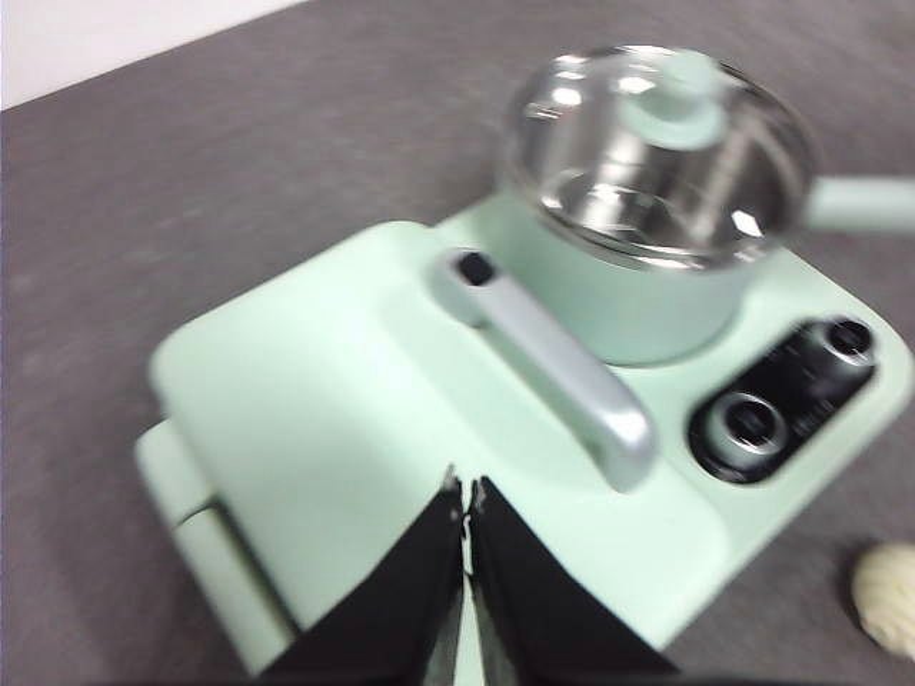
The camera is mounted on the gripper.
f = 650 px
Suppose a hand passes sideways just in front of the lens, blocking the shell bun earlier than the steamer. From which side, right or left, did it enter?
Answer: Right
If the image were wrongly displayed as its mirror image, which way would one look from the shell bun to find the steamer, right or left?
Answer: Right
